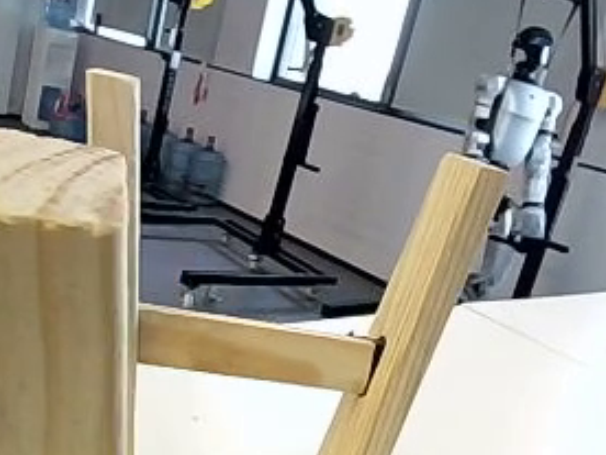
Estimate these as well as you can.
Depth reading at the surface at x=427, y=231? Give it in centimetres. Answer: 22.1 cm
How much distance separates the camera from the surface at x=236, y=328? Give it in centimetres. Answer: 22.5 cm
Camera distance of the surface at x=12, y=407? Give it in centimetres. Answer: 7.9 cm
